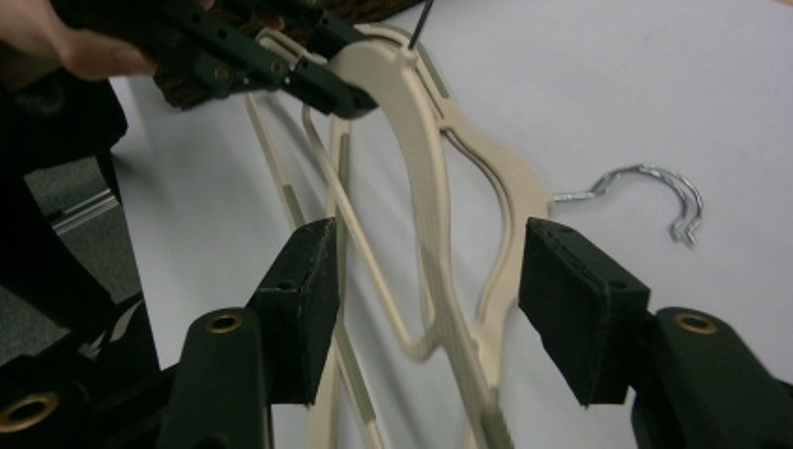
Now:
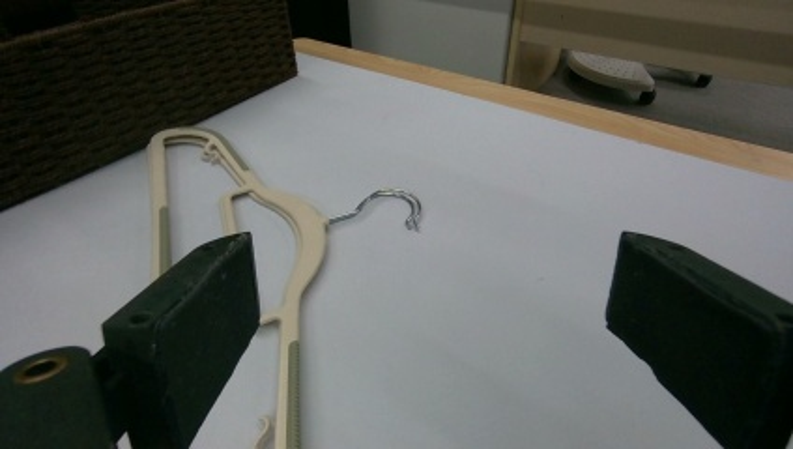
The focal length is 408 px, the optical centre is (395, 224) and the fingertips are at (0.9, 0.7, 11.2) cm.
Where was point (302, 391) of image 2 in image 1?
out of view
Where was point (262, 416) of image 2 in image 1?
out of view
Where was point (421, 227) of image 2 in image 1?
[697, 241]
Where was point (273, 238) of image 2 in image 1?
[474, 207]
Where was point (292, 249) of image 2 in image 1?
[498, 233]
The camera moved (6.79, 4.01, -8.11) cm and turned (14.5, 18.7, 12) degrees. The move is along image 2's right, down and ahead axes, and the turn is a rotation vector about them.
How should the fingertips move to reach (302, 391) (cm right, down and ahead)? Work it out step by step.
Match in image 1: out of view, so can't triangulate
Estimated depth ≈ 23.0 cm
Right of the camera = (x − centre x) × depth / focal length = (302 − 395) × 23.0 / 408 = -5.2 cm
Down from the camera = (y − centre y) × depth / focal length = (391 − 224) × 23.0 / 408 = 9.4 cm
From the fingertips = (right, down, depth) − fingertips = (-5.2, 9.4, 23.0) − (0.9, 0.7, 11.2) = (-6.1, 8.7, 11.8) cm
Between the fingers? no
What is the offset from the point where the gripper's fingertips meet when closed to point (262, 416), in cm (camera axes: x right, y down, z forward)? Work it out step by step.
Match in image 1: out of view, so can't triangulate
Estimated depth ≈ 22.1 cm
Right of the camera = (x − centre x) × depth / focal length = (262 − 395) × 22.1 / 408 = -7.2 cm
Down from the camera = (y − centre y) × depth / focal length = (416 − 224) × 22.1 / 408 = 10.4 cm
From the fingertips = (right, down, depth) − fingertips = (-7.2, 10.4, 22.1) − (0.9, 0.7, 11.2) = (-8.1, 9.7, 10.9) cm
Between the fingers? no
